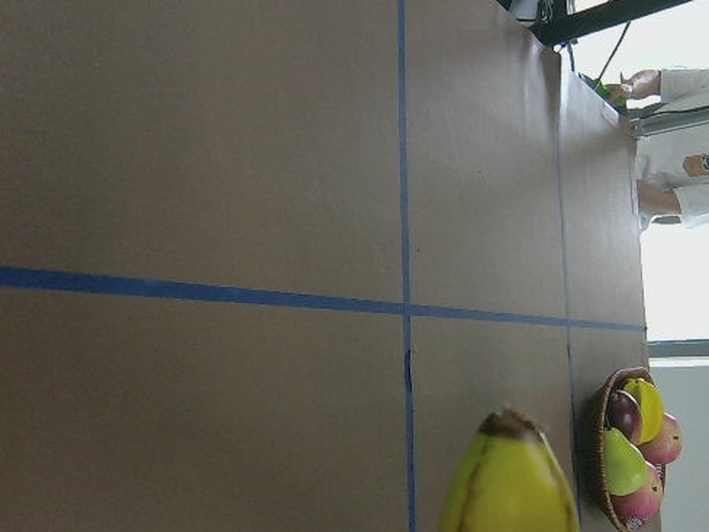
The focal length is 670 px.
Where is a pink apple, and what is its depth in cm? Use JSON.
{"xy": [641, 503], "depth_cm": 93.0}
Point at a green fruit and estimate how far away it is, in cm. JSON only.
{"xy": [625, 463], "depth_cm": 88.6}
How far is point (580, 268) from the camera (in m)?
1.006
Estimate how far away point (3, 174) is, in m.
0.335
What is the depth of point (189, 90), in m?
0.435
